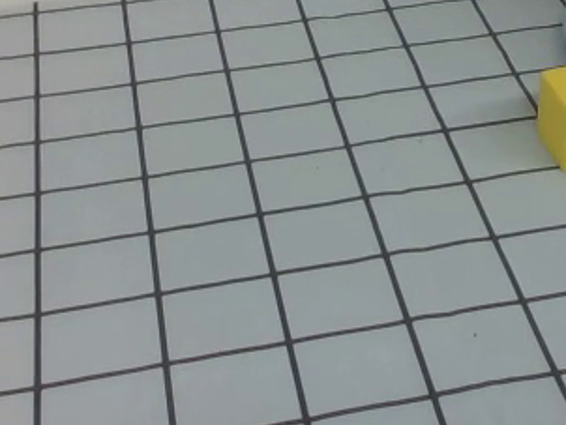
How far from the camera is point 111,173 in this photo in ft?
1.749

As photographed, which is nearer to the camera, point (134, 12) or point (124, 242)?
point (124, 242)

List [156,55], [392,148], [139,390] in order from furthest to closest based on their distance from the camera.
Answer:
[156,55]
[392,148]
[139,390]

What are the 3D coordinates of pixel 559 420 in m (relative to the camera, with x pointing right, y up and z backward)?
(0.100, -0.075, -0.404)

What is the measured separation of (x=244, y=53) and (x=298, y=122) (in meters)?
0.071

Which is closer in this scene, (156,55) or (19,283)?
(19,283)

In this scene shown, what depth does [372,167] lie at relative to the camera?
52.4cm

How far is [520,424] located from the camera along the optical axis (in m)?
0.404

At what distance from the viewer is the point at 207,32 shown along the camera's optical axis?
622 mm

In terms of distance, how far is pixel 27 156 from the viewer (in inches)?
21.49

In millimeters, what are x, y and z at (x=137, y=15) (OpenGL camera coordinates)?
(-79, 108, -639)

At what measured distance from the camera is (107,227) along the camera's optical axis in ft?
1.651

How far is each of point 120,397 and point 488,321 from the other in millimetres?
143

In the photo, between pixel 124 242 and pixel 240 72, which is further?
pixel 240 72

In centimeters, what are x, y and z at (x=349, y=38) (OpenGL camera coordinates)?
(3.6, 9.3, -61.1)

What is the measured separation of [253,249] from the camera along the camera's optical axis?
486 mm

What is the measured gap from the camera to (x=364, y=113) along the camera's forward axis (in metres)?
0.558

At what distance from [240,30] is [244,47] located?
0.016 meters

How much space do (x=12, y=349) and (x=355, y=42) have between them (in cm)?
25.6

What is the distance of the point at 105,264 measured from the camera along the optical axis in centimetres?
48.5

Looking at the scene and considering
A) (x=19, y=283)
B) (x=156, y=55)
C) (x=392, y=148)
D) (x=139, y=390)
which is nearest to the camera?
(x=139, y=390)

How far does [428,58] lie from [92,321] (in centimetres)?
23.5

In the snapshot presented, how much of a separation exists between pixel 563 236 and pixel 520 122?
3.31 inches
